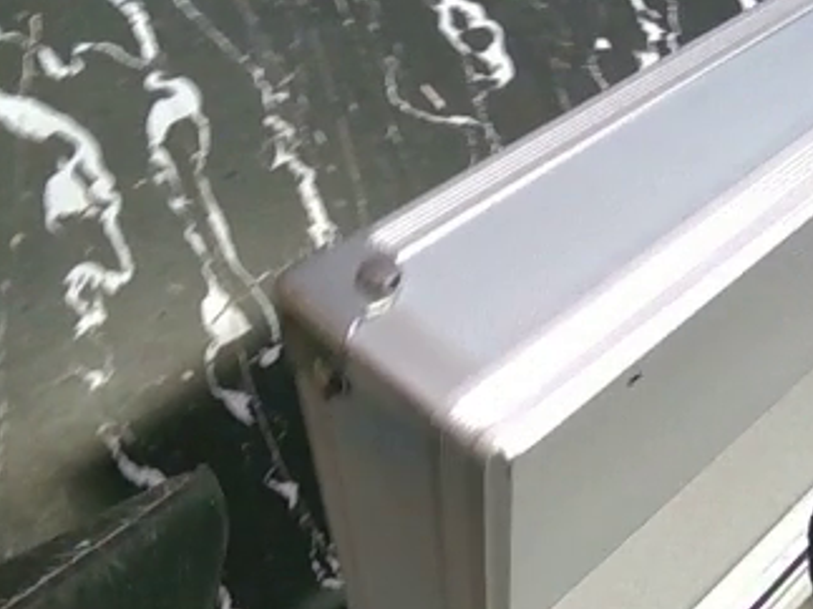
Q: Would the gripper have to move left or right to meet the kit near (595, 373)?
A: right
